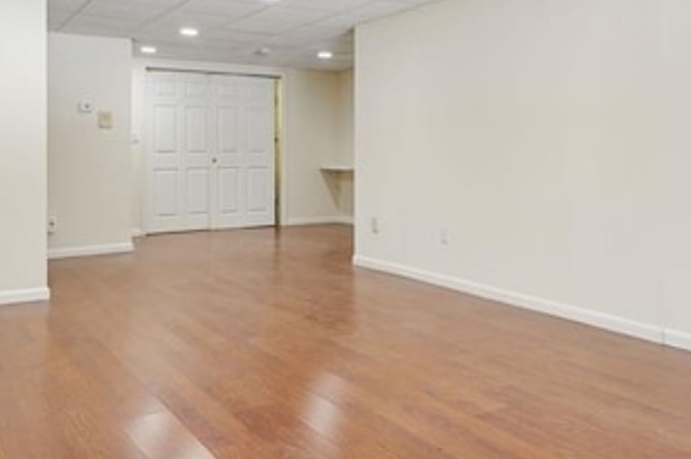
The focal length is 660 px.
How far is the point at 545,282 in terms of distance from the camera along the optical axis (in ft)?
15.0

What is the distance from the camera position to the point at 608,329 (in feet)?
13.5

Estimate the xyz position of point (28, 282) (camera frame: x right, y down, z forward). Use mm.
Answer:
(-2370, 358, 5268)

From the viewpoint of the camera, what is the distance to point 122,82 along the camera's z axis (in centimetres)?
738

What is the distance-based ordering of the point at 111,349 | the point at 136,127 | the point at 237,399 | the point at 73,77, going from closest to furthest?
the point at 237,399
the point at 111,349
the point at 73,77
the point at 136,127

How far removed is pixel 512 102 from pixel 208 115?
5517 mm

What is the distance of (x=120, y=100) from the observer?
24.2 feet

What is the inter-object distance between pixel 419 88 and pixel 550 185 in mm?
1652

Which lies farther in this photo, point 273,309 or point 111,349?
point 273,309

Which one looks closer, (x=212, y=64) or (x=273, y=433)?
(x=273, y=433)

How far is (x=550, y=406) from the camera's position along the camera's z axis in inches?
118

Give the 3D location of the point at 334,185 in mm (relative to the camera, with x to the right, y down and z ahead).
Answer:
(-154, -729, 10372)

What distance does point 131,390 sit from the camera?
10.9 feet

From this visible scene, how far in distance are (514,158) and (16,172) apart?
3.69 meters

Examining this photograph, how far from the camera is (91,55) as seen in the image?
722 cm

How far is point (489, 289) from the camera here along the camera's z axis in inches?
199

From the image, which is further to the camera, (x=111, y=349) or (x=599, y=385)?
(x=111, y=349)

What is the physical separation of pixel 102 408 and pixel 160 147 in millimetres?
6282

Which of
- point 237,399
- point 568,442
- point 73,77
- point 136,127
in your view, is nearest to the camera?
point 568,442

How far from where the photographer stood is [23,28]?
16.2 ft

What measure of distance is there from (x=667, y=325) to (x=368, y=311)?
76.0 inches

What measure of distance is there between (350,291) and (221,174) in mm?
4558

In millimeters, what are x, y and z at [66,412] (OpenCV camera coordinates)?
(-1181, 756, 3065)
